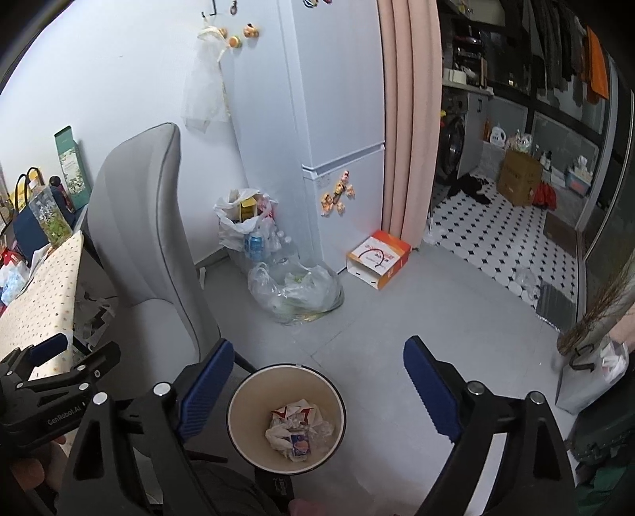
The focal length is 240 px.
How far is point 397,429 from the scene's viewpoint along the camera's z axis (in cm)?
69.4

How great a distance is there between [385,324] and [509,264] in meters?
0.93

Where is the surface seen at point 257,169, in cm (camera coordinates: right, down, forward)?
(-27.1, -46.7, 101.5)

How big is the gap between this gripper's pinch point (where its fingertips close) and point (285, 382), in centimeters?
47.6

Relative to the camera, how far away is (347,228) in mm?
1067

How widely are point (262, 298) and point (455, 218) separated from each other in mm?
1377

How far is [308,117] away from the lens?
0.64m

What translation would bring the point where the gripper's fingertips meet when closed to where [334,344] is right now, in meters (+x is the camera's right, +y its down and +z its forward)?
(0.070, 0.256, 0.833)

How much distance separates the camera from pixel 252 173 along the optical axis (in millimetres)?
1082

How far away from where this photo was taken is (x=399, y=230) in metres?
1.21

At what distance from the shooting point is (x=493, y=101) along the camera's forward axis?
1.48 m

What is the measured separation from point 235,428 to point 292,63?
0.94 m

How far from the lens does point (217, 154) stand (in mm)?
1019

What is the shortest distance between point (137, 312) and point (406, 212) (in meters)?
1.18

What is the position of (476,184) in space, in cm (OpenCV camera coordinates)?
(147.5, -81.3, 179.8)

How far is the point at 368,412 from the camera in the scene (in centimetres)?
75.5

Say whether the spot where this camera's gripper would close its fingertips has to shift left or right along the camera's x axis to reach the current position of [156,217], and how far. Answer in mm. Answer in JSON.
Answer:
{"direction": "left", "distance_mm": 255}

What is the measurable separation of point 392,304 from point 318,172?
65.4 centimetres

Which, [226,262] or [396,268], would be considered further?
[226,262]

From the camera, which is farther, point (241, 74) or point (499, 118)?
point (499, 118)

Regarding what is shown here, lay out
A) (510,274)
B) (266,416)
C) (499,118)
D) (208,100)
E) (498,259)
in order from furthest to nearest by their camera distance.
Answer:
1. (499,118)
2. (498,259)
3. (510,274)
4. (208,100)
5. (266,416)

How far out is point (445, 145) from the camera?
1.25 meters

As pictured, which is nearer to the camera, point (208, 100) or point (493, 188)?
point (208, 100)

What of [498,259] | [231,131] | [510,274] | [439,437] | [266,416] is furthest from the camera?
[498,259]

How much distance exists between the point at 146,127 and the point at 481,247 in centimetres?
189.0

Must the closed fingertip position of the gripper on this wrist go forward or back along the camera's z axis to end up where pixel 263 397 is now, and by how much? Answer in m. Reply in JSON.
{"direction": "forward", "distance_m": 0.409}

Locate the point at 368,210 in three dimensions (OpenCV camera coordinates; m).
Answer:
(0.241, -0.294, 1.115)
